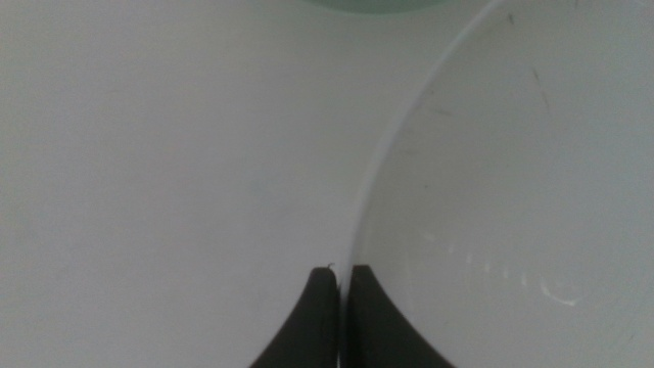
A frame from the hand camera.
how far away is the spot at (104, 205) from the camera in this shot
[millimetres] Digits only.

208

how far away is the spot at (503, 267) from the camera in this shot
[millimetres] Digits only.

144

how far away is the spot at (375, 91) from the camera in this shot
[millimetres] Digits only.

231

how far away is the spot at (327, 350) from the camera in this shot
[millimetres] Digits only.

82

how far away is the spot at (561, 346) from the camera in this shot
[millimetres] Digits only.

151

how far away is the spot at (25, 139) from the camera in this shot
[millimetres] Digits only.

199

